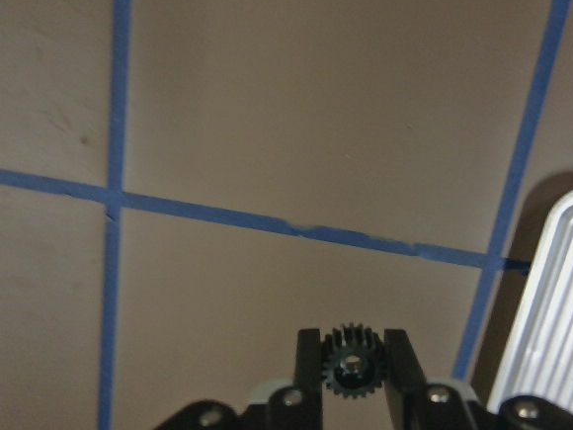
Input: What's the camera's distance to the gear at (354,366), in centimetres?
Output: 13.7 centimetres
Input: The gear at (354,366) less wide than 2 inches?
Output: yes
